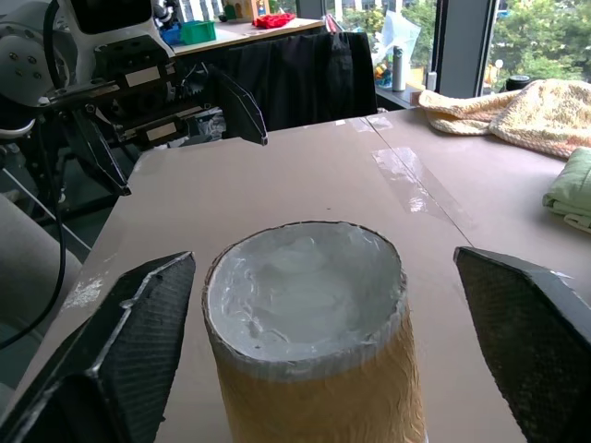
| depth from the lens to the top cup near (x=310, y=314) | 3.5in |
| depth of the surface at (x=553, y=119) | 19.2in |
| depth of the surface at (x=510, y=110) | 19.7in |
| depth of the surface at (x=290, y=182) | 19.1in |
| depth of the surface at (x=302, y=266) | 4.0in |
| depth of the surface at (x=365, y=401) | 3.6in |
